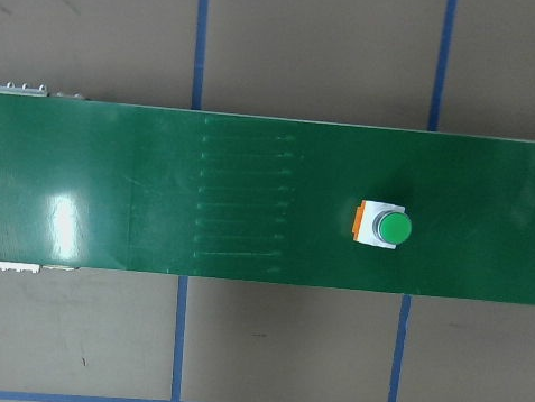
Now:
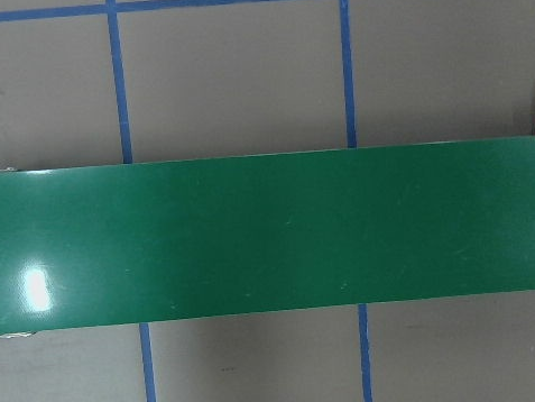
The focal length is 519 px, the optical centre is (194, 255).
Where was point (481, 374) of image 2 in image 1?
[513, 384]
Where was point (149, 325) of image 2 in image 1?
[188, 278]
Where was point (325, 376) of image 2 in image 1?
[356, 359]
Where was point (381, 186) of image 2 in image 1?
[459, 178]
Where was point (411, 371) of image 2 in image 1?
[443, 369]
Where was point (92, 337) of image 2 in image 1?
[130, 281]
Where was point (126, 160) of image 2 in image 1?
[194, 105]
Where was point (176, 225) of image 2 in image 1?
[239, 183]
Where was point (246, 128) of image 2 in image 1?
[324, 92]
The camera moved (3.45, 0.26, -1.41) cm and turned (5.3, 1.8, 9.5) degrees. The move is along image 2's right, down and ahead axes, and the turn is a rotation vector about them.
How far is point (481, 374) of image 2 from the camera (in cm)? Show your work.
Same point in image 1: (513, 384)
Lens distortion: small
Without the rotation = (513, 384) rotated by (-5.3, -1.8, -9.5) degrees = (519, 379)
Disparity in x = 519 − 481 = 38 px
Pixels from centre = 519 − 194 = 325 px
Depth = (focal length × move right − pixels from centre × move ahead) / disparity = (519 × 3.45 − 325 × (-1.41)) / 38 = (1790.55 − (-458.25)) / 38 = 2248.8 / 38 = 59.2 cm
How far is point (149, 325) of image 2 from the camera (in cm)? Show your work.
Same point in image 1: (188, 278)
Lens distortion: small
Without the rotation = (188, 278) rotated by (-5.3, -1.8, -9.5) degrees = (180, 328)
Disparity in x = 180 − 149 = 31 px
Pixels from centre = 180 − 194 = -14 px
Depth = (focal length × move right − pixels from centre × move ahead) / disparity = (519 × 3.45 − (-14) × (-1.41)) / 31 = (1790.55 − 19.74) / 31 = 1770.81 / 31 = 57.1 cm
